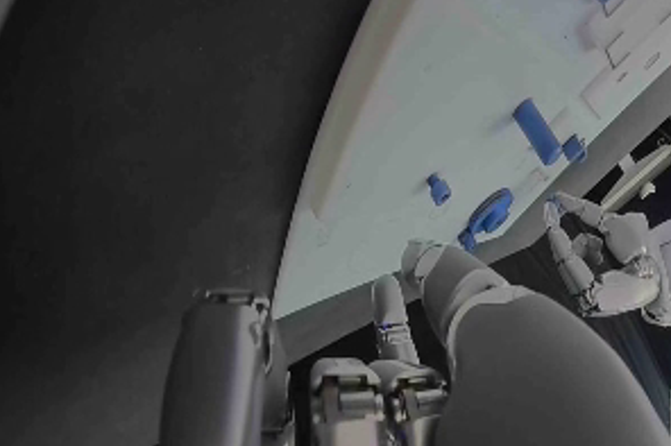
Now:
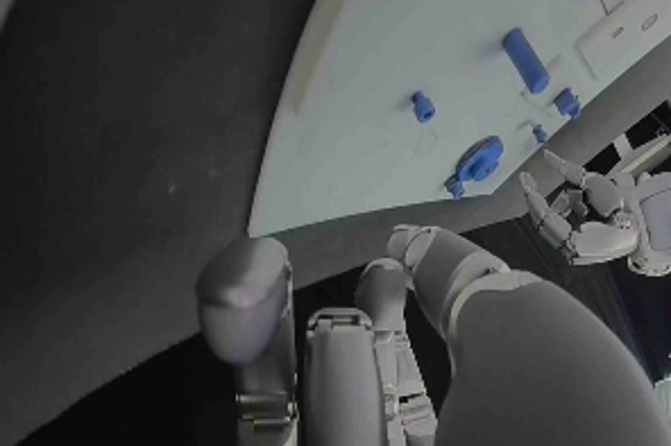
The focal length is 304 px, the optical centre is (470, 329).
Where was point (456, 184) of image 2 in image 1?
[468, 237]
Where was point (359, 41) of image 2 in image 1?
[375, 146]
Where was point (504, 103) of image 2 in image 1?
[513, 160]
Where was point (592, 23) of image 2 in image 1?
[597, 72]
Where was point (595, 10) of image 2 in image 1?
[600, 61]
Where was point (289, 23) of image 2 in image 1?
[301, 130]
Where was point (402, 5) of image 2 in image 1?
[416, 104]
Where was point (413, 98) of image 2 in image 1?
[429, 181]
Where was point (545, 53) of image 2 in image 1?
[552, 111]
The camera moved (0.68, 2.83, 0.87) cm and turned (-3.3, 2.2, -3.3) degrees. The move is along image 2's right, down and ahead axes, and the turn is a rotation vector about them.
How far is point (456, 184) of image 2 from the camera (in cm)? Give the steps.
Match in image 1: (468, 237)
Lens distortion: too large to triangulate
Estimated depth ≈ 32.8 cm
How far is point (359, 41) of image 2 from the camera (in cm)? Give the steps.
Match in image 1: (375, 146)
Lens distortion: too large to triangulate
Estimated depth ≈ 10.6 cm
